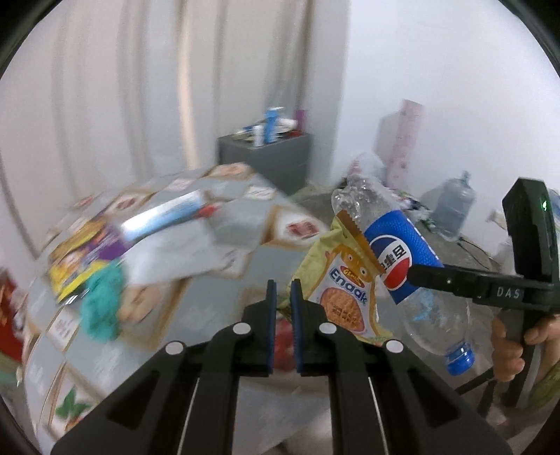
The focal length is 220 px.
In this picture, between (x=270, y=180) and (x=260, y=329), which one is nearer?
(x=260, y=329)

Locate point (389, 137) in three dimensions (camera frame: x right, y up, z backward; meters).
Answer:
(0.873, 0.782, -1.420)

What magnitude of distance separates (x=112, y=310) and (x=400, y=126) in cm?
169.8

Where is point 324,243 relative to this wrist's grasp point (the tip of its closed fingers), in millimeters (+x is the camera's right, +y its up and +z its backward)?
(33, 29, -26)

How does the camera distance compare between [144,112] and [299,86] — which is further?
[299,86]

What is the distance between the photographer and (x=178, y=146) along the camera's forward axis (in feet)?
3.243

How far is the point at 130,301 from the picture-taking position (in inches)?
9.08

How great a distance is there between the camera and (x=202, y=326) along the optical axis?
8.72 inches

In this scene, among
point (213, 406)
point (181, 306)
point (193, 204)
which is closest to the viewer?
point (213, 406)

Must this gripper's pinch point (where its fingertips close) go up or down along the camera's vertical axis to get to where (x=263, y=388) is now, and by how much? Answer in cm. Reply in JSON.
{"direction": "down", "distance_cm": 11.5}

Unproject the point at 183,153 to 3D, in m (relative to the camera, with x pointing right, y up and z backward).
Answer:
(-0.521, 0.444, -1.023)

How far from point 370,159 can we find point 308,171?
48.6 cm

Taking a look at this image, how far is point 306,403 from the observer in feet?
0.533

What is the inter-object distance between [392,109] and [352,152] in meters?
0.519

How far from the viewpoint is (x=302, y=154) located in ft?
4.240

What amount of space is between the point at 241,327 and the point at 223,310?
18.2 cm

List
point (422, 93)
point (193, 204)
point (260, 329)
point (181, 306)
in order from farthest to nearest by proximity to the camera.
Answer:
point (422, 93) → point (193, 204) → point (181, 306) → point (260, 329)

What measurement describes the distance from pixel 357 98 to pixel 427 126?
551 mm

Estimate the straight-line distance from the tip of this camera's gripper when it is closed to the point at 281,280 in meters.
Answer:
0.154

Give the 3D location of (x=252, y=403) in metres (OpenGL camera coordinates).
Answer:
(-0.026, -0.160, -0.159)

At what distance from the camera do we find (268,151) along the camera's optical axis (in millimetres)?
1034

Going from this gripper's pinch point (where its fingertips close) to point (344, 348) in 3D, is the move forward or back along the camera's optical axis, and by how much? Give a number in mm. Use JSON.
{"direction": "back", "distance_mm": 67}

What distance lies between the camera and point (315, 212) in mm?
1256

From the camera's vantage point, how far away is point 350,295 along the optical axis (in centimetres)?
13.7

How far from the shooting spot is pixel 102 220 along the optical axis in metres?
0.346

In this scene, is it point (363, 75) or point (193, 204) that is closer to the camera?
point (193, 204)

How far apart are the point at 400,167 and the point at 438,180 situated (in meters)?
0.319
